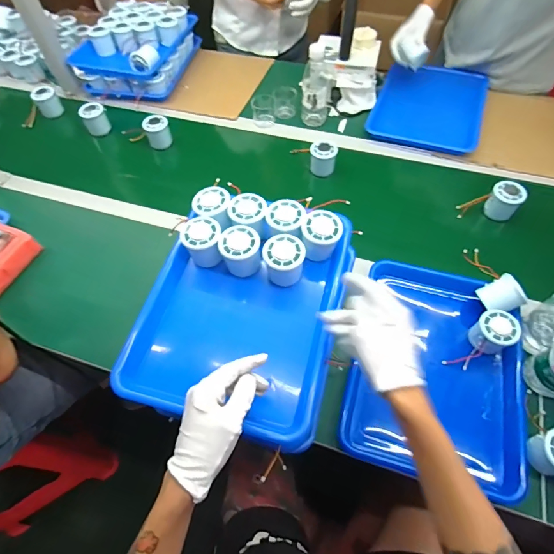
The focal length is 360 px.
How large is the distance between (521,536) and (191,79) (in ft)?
4.898

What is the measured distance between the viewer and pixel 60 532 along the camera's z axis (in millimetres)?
1177

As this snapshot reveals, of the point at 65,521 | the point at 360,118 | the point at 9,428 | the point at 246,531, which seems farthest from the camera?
the point at 65,521

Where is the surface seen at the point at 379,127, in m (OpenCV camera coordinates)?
(0.247, -0.361, 0.872)

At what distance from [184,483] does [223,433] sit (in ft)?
0.186

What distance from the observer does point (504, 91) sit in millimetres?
954

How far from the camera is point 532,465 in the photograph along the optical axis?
1.617 feet

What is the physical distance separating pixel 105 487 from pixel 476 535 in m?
1.294

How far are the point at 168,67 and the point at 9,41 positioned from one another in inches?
21.19

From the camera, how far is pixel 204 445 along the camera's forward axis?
0.343 m

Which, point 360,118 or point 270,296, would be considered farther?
point 360,118

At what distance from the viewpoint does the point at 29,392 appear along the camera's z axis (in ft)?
2.532

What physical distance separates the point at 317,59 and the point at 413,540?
3.049ft

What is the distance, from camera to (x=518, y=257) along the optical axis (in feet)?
3.426

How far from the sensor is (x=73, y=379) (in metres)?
0.826

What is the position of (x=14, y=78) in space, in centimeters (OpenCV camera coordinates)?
(-79.5, -59.9, 109.1)

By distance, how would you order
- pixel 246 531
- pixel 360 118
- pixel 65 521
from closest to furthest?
1. pixel 246 531
2. pixel 360 118
3. pixel 65 521

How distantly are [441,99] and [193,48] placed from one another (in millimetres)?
748

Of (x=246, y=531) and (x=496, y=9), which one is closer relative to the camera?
(x=246, y=531)

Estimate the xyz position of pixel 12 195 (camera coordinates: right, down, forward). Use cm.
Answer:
(-60.7, -18.7, 82.7)

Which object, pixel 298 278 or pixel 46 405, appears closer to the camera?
pixel 298 278

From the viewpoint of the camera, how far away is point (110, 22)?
3.308ft

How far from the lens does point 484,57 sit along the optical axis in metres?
0.900
